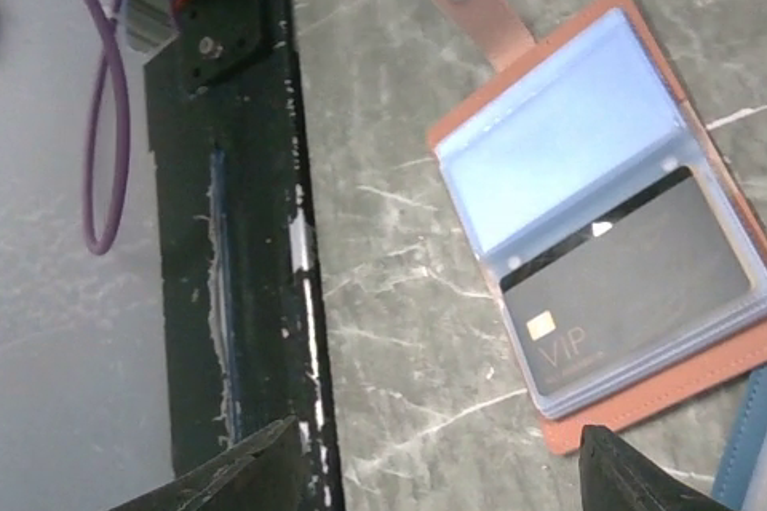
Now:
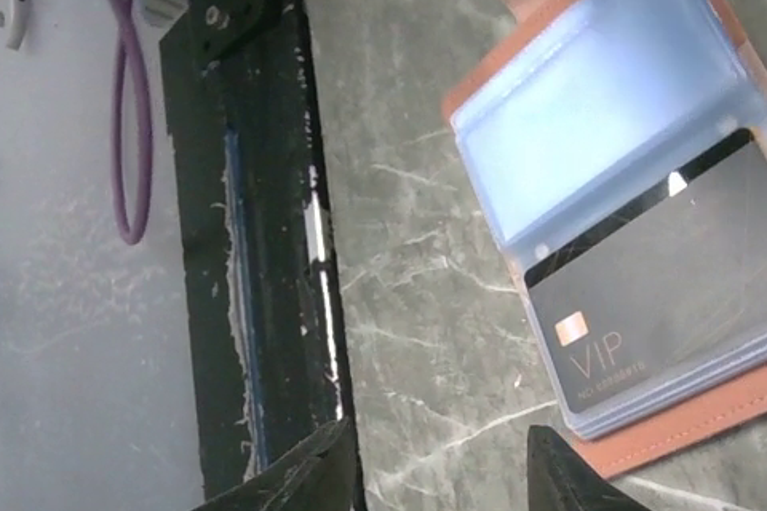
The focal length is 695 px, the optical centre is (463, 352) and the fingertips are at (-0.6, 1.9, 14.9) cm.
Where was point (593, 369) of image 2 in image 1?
[560, 359]
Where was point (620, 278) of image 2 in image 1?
[583, 283]
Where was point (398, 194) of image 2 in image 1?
[381, 212]
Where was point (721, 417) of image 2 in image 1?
[664, 397]
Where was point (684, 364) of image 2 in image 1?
[636, 353]
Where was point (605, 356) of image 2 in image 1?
[570, 348]
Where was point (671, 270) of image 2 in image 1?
[626, 277]
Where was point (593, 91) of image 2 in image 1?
[562, 131]
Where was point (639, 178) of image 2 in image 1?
[600, 202]
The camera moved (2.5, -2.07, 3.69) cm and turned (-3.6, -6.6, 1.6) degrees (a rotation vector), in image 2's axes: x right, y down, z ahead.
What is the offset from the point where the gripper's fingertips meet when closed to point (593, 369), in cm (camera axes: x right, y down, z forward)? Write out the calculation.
In image 1: (560, 359)
Lens distortion: small
With the camera's turn undone = (560, 359) rotated by (3.6, 6.6, -1.6) degrees = (643, 311)
Disparity in y = 311 - 369 = -58 px
Pixels from centre = 311 - 352 = -41 px
Depth = (focal length × move down - pixels from centre × move ahead) / disparity = (695 × (-2.07) - (-41) × 3.69) / (-58) = (-1438.65 - (-151.29)) / (-58) = -1287.36 / (-58) = 22.2 cm
Right of the camera = (x - centre x) × depth / focal length = (593 - 463) × 22.2 / 695 = 4.2 cm
Down from the camera = (y - centre y) × depth / focal length = (369 - 352) × 22.2 / 695 = 0.5 cm
Offset = (right, down, depth) - fingertips = (4.2, 0.5, 22.2) - (-0.6, 1.9, 14.9) = (4.8, -1.4, 7.3) cm
Would closing now pinch that exact spot? no
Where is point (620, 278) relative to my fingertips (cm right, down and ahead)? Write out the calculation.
In image 1: (583, 283)
Lens distortion: small
With the camera's turn undone = (583, 283) rotated by (3.6, 6.6, -1.6) degrees = (666, 231)
Disparity in y = 231 - 278 = -47 px
Pixels from centre = 231 - 352 = -121 px
Depth = (focal length × move down - pixels from centre × move ahead) / disparity = (695 × (-2.07) - (-121) × 3.69) / (-47) = (-1438.65 - (-446.49)) / (-47) = -992.16 / (-47) = 21.1 cm
Right of the camera = (x - centre x) × depth / focal length = (620 - 463) × 21.1 / 695 = 4.8 cm
Down from the camera = (y - centre y) × depth / focal length = (278 - 352) × 21.1 / 695 = -2.2 cm
Offset = (right, down, depth) - fingertips = (4.8, -2.2, 21.1) - (-0.6, 1.9, 14.9) = (5.4, -4.1, 6.2) cm
Would closing now pinch that exact spot? no
